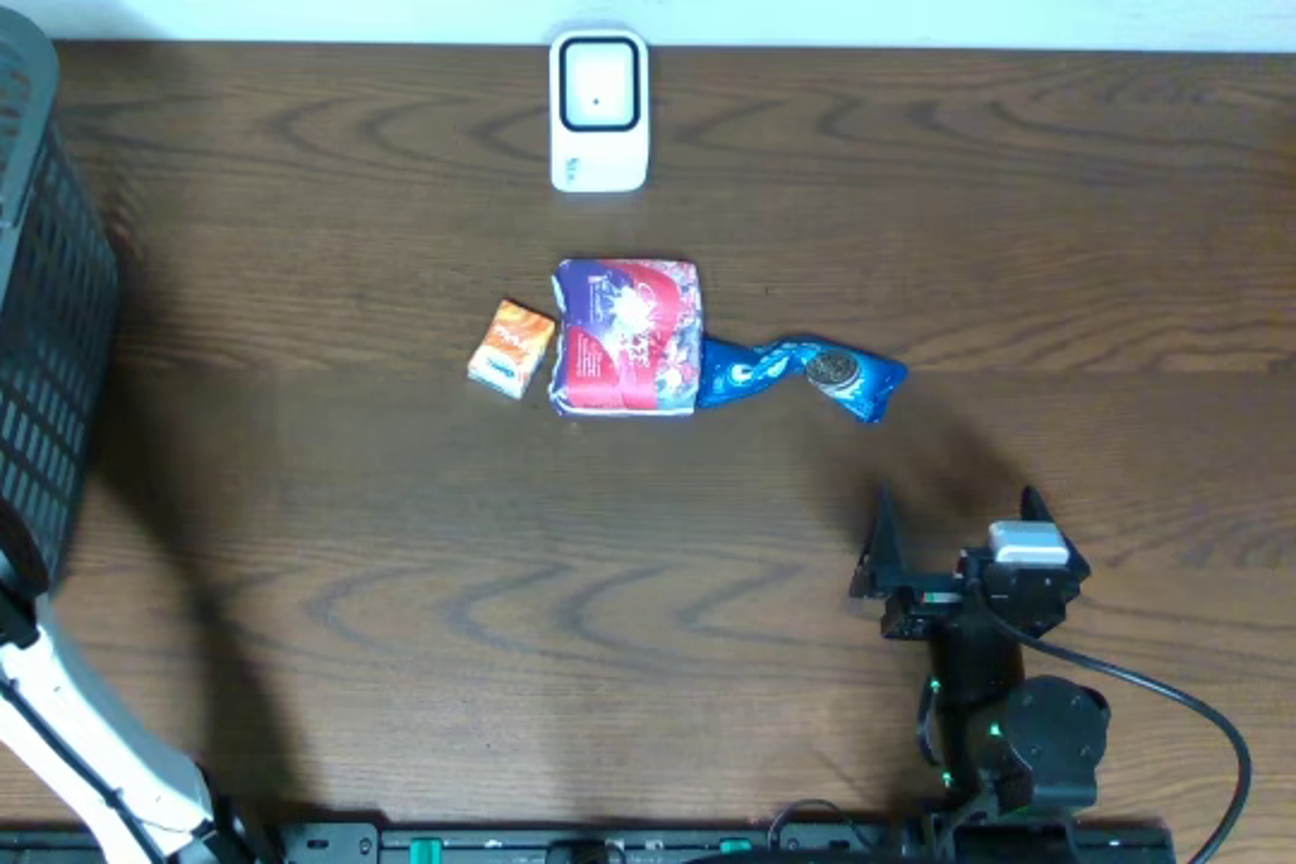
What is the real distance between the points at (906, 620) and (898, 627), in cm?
1.6
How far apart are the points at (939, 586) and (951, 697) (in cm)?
7.0
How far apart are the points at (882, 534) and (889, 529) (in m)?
0.007
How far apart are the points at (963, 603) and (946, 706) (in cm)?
6.7
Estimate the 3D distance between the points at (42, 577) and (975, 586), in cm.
55.3
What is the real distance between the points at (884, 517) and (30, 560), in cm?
52.6
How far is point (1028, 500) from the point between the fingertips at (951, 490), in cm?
5.0
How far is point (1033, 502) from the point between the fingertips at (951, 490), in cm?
5.2
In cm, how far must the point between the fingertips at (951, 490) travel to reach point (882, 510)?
6.1
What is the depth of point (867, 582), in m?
0.713
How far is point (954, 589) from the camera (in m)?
0.698
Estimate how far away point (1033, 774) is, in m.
0.585
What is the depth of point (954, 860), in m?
0.642
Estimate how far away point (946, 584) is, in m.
0.700
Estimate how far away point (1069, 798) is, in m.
0.582
